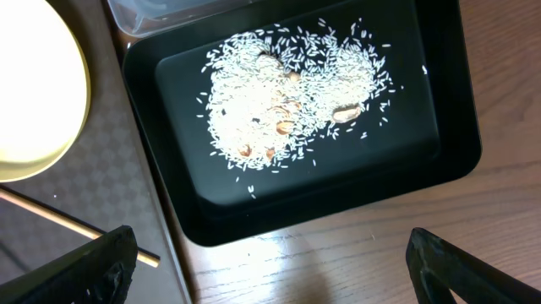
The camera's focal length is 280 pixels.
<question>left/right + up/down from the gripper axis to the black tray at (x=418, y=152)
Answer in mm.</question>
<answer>In the gripper frame, pointing the fingers straight at the black tray at (x=418, y=152) calls for a shift of 149 mm right and 44 mm down.</answer>
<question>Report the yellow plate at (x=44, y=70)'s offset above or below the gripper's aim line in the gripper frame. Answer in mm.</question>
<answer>In gripper coordinates, the vertical correction needed to align with the yellow plate at (x=44, y=70) is 34 mm up.</answer>
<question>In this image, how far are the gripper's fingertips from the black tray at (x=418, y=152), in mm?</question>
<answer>Straight-line range from the fingertips to the black tray: 235 mm.</answer>
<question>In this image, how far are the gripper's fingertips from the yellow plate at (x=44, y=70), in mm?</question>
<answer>Straight-line range from the fingertips to the yellow plate: 286 mm.</answer>
